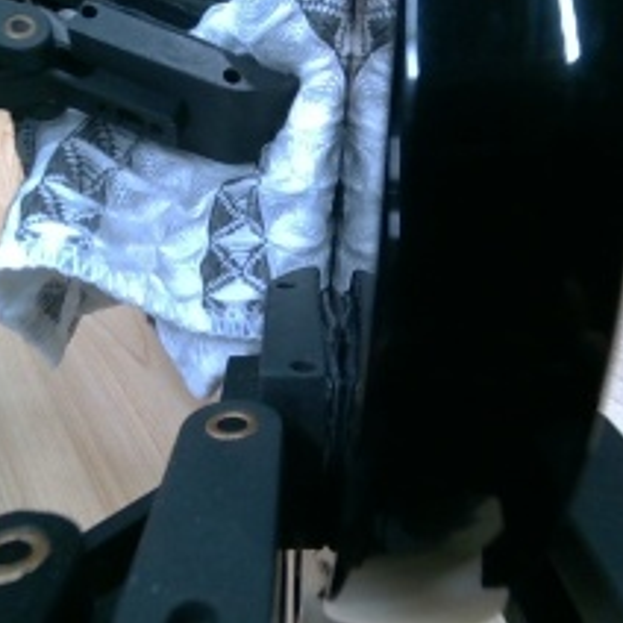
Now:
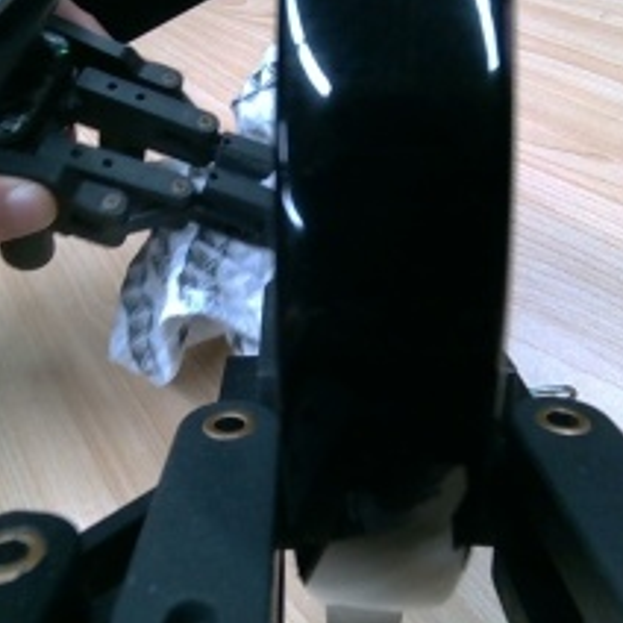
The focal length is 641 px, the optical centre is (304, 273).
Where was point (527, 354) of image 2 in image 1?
hidden
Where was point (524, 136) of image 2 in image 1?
hidden
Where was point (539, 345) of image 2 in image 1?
hidden
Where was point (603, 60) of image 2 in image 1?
hidden
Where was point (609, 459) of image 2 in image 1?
on the gripper
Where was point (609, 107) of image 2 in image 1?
out of view
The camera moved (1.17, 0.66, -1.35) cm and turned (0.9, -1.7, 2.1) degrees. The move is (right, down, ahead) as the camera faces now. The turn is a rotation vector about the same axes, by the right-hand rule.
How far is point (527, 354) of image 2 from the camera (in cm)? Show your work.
Same point in image 1: hidden, so can't triangulate
Estimated depth ~ 24.9 cm
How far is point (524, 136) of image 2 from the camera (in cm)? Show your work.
Same point in image 1: hidden, so can't triangulate
Estimated depth ~ 33.5 cm
